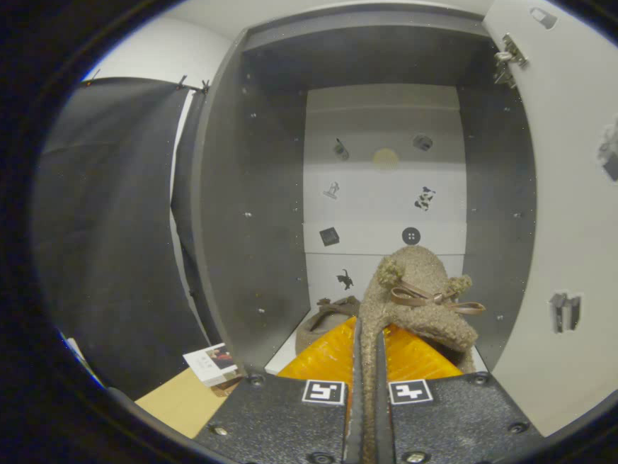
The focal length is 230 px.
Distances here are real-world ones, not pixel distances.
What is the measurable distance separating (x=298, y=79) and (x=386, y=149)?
0.26 m

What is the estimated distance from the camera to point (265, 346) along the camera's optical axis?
13.22 inches

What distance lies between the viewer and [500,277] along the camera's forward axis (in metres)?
0.24

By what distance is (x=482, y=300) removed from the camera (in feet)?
0.94

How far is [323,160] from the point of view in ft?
1.55

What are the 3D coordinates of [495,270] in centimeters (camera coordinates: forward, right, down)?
(25.1, 26.5, 6.5)

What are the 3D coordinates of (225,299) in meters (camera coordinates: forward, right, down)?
(0.266, -0.108, 0.093)

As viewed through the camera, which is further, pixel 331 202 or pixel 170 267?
pixel 170 267

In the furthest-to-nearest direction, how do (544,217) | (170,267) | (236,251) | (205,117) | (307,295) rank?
(170,267)
(307,295)
(236,251)
(205,117)
(544,217)

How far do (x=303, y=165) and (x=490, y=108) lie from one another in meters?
0.39

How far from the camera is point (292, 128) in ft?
1.39

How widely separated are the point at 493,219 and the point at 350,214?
0.27 m

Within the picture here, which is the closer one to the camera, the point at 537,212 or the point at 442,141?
the point at 537,212

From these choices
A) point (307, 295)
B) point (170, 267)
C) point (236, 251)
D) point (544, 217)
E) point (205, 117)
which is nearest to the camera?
point (544, 217)

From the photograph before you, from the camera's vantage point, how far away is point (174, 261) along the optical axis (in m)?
0.95

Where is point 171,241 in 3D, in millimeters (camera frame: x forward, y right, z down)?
(945, -650, 44)

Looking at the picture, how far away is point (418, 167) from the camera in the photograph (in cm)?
40.9

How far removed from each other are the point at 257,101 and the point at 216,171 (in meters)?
0.16

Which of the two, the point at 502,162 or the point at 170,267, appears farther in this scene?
the point at 170,267

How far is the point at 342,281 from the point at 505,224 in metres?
0.35

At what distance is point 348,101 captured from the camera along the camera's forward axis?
44.0cm

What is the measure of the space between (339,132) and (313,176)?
0.405 feet

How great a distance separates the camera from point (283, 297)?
0.41 metres
